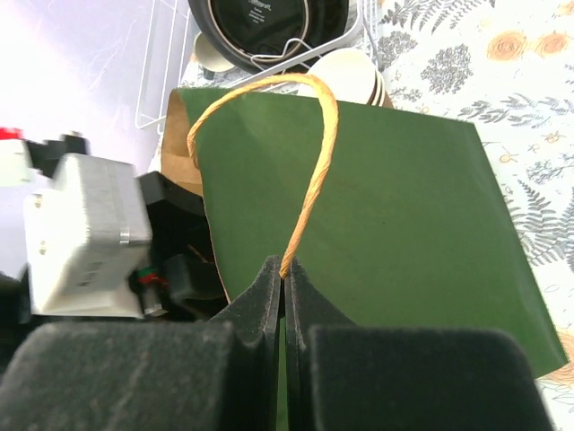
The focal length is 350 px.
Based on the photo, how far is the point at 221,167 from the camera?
8.18 inches

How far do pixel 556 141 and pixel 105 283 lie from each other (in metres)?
0.395

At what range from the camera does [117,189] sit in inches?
5.06

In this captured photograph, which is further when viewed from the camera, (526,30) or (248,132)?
(526,30)

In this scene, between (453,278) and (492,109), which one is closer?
(453,278)

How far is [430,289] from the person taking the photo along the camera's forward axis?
9.44 inches

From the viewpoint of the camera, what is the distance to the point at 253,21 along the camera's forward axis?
0.459m

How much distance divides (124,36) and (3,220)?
0.407 metres

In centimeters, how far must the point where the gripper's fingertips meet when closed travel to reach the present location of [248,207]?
6.4

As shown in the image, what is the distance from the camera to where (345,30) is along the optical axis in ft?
1.609

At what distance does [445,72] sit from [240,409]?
458 mm

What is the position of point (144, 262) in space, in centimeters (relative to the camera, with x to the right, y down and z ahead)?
(-6.8, 2.1, 16.8)

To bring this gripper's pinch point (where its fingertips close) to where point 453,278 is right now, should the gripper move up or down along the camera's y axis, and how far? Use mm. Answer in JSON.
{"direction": "down", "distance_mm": 24}

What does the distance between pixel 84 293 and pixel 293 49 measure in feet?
1.391

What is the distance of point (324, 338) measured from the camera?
0.034 meters

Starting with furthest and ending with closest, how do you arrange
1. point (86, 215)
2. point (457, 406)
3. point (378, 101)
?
point (378, 101)
point (86, 215)
point (457, 406)

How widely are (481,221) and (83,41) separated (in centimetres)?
70.5

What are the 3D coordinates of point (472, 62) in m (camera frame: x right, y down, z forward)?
(0.209, -0.178, 0.395)

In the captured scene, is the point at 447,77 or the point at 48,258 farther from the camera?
the point at 447,77

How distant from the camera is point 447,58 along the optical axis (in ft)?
1.356

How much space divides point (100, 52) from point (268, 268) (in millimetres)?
709

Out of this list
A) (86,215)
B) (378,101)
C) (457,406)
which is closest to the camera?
(457,406)

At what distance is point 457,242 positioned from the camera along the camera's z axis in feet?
0.893

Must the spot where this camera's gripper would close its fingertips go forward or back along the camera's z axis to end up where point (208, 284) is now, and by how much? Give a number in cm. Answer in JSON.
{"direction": "forward", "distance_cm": 2.8}

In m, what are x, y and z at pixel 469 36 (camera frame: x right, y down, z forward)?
(0.211, -0.212, 0.403)

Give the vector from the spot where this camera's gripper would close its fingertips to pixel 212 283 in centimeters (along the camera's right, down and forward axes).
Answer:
(-3.7, 1.4, 3.2)

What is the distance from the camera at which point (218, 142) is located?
0.700 ft
